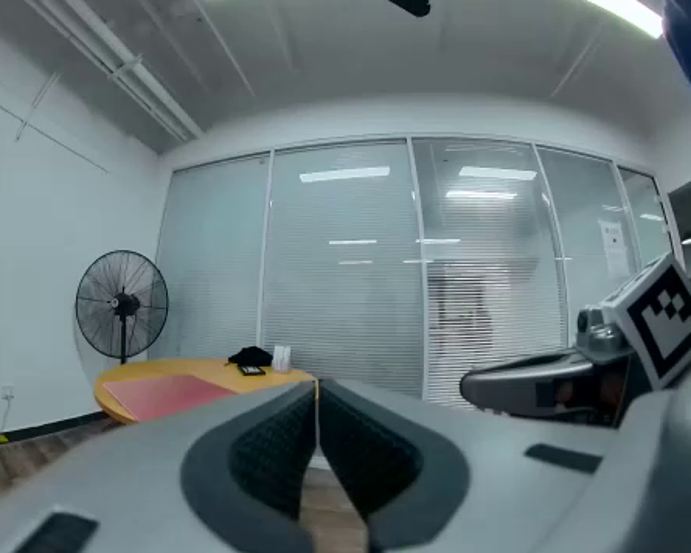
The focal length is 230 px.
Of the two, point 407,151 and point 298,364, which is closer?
point 298,364

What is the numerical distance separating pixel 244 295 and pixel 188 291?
50.7 cm

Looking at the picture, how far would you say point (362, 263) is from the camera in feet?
4.967

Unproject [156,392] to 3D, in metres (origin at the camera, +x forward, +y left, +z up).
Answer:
(0.618, 0.651, -0.419)

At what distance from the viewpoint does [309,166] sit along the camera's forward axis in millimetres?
1659

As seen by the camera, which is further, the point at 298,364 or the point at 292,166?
the point at 292,166

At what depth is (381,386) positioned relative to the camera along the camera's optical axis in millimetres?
1384

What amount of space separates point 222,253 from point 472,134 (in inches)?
84.34

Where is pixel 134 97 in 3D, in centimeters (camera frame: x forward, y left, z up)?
(112.7, 164.0, 146.1)

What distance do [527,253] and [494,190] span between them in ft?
1.627

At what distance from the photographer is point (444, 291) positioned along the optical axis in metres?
1.440

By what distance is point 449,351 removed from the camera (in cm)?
138.1

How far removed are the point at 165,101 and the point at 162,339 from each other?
199.2 centimetres

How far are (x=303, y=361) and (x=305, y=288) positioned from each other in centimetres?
47.5

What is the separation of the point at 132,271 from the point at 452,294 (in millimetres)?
2189

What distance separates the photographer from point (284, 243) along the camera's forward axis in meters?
1.574

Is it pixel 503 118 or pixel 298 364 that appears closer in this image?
pixel 298 364

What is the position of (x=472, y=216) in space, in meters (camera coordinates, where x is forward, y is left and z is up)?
(1.499, -0.871, 0.398)

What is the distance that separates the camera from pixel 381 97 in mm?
1710

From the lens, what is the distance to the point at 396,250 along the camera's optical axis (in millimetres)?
1512

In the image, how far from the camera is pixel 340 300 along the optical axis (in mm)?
1487
